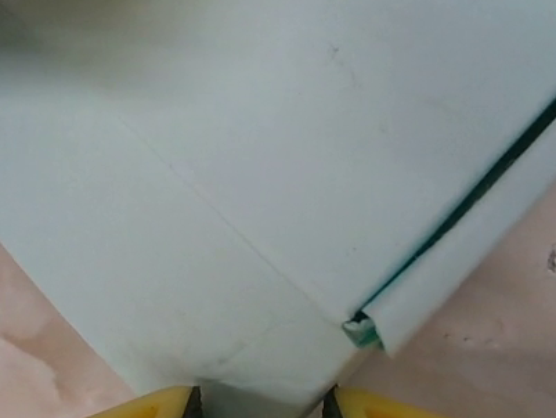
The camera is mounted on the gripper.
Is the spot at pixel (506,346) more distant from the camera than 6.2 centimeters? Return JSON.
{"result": true}
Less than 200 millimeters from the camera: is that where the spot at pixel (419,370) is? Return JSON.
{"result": true}
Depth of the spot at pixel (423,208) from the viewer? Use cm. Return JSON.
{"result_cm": 8.6}
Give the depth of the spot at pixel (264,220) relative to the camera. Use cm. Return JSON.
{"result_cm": 9.5}
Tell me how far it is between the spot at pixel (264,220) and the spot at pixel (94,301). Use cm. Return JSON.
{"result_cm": 4.1}
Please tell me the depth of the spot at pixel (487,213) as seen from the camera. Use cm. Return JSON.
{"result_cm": 8.4}
